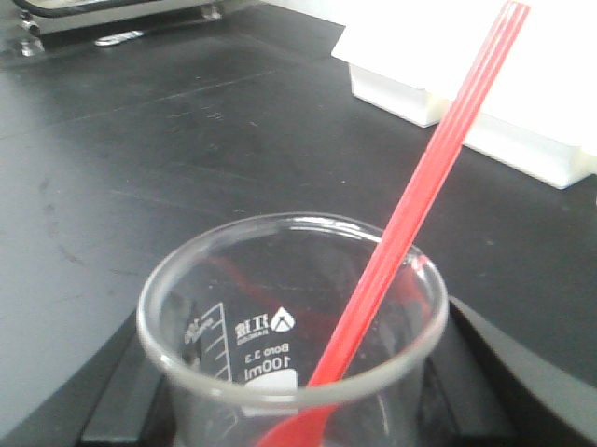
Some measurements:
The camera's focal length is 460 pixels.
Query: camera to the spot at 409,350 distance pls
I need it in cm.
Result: approximately 8.1 cm
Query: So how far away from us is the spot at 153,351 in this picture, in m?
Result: approximately 0.081 m
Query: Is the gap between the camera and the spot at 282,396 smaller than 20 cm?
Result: yes
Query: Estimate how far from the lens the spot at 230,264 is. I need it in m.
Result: approximately 0.117 m
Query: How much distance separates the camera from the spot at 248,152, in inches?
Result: approximately 18.5 in
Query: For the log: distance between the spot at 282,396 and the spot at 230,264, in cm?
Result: approximately 5.3 cm
